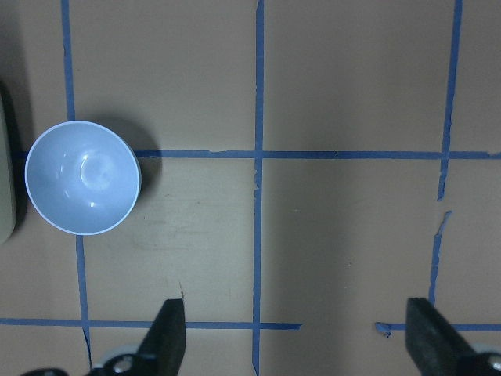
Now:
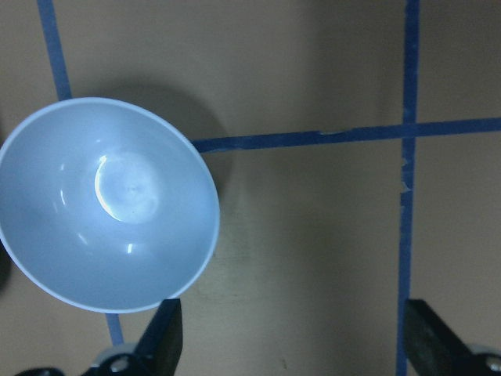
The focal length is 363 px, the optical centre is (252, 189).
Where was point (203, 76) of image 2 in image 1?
[146, 115]
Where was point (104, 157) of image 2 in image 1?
[87, 155]
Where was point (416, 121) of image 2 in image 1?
[263, 150]
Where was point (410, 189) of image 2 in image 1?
[259, 188]
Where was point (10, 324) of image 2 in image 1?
[17, 251]
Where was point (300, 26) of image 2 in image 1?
[199, 94]
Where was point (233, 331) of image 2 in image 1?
[153, 269]
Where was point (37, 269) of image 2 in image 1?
[42, 207]
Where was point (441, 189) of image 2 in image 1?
[277, 190]
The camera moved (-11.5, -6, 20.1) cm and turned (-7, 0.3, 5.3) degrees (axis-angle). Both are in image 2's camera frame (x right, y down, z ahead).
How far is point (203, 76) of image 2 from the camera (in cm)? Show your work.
Match in image 1: (146, 115)
Lens distortion: small
Without the rotation = (146, 115) rotated by (7, -0.3, -5.3) degrees = (132, 78)
Disparity in x = 132 - 203 = -71 px
Pixels from centre = 132 - 252 = -120 px
Depth = (focal length * move right - pixels from centre * move ahead) / disparity = (363 * (-11.5) - (-120) * 20.1) / (-71) = (-4174.5 - (-2412)) / (-71) = -1762.5 / (-71) = 24.8 cm
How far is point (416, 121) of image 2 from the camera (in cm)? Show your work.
Match in image 1: (263, 150)
Lens distortion: small
Without the rotation = (263, 150) rotated by (7, -0.3, -5.3) degrees = (256, 104)
Disparity in x = 256 - 416 = -160 px
Pixels from centre = 256 - 252 = 4 px
Depth = (focal length * move right - pixels from centre * move ahead) / disparity = (363 * (-11.5) - 4 * 20.1) / (-160) = (-4174.5 - 80.4) / (-160) = -4254.9 / (-160) = 26.6 cm
